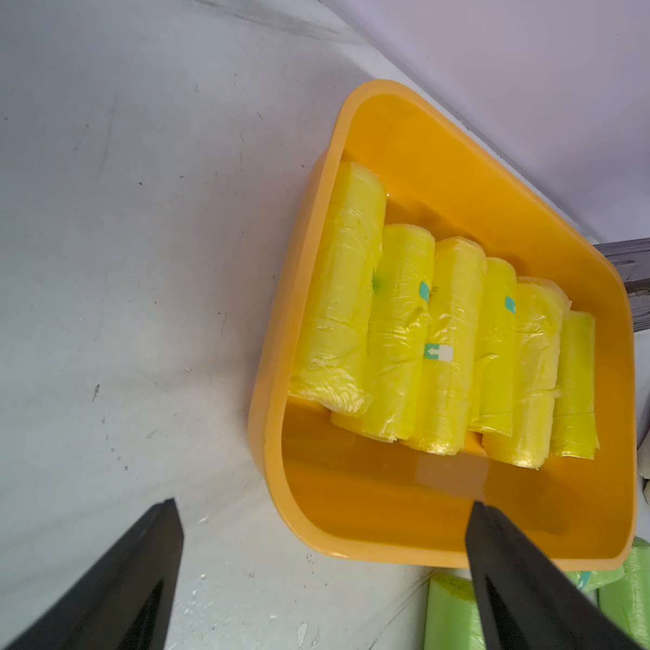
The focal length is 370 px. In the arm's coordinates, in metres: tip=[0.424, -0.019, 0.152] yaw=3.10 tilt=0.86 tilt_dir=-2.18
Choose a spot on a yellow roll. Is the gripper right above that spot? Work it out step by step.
Yellow roll: at (398, 323)
Spot straight below the gripper: (216, 464)
Error right in the picture: about 0.090 m
Error up in the picture: about 0.076 m
Picture right, in the arm's axes = (cos(yaw), sin(yaw)) = (cos(3.10), sin(3.10)) = (-0.999, 0.042)
Picture up, in the arm's axes = (-sin(yaw), cos(yaw)) = (-0.042, -0.999)
Move = error right * picture right + error up * picture up = 0.090 * (-0.999, 0.042) + 0.076 * (-0.042, -0.999) = (-0.093, -0.072) m
Goal = tip + move = (0.424, -0.019) + (-0.093, -0.072) = (0.331, -0.091) m
Length of the move = sqrt((-0.093)^2 + (-0.072)^2) = 0.118 m
Lined up (within 0.02 m)? 0.118 >= 0.02, so no
